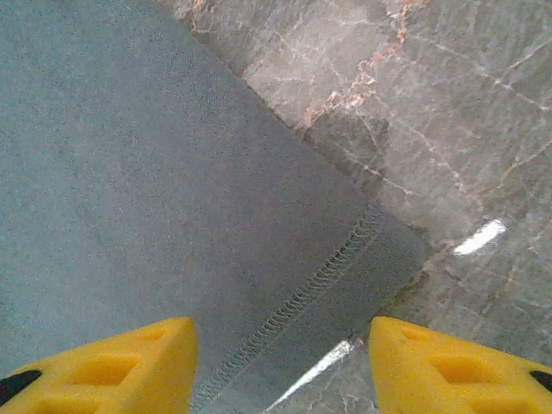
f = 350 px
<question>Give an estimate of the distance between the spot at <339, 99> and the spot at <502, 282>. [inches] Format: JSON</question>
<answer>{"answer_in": 2.8}</answer>
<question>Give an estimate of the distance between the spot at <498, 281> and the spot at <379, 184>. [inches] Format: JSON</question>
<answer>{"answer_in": 1.8}</answer>
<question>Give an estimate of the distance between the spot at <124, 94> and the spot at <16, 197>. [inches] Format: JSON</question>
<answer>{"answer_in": 2.1}</answer>
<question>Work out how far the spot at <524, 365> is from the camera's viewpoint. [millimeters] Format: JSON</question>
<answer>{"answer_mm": 66}</answer>
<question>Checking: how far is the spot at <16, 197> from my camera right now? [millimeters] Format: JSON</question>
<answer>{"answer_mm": 121}</answer>
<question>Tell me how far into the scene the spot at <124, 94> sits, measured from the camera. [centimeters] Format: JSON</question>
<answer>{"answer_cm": 10.9}</answer>
